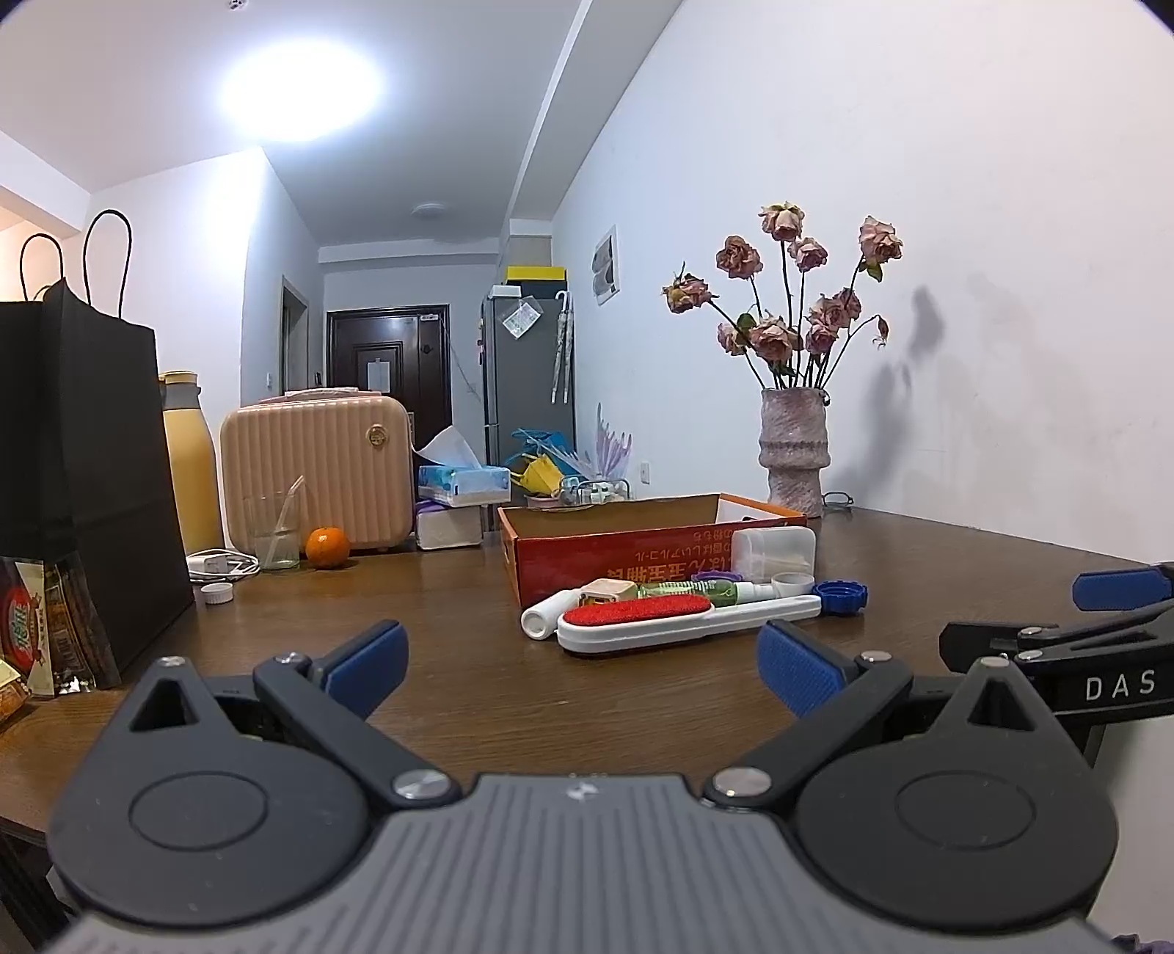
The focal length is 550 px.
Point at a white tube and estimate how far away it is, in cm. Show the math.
Pixel: (547, 617)
Edge pixels: (523, 631), (577, 601)
Size in the image = √((577 - 523)² + (631 - 601)²) = 62 px
Real size ≈ 5.4 cm
Depth = focal length · real size / size in the image = 550 · 5.4 / 62 = 47.9 cm
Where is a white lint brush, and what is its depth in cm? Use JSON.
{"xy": [687, 624], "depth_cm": 41.9}
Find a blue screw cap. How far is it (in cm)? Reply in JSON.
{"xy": [842, 599], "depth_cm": 44.8}
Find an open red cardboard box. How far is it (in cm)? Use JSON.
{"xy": [624, 562], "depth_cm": 54.5}
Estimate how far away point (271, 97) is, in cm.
191.1
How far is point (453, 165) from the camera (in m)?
3.131
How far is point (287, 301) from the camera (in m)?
3.519
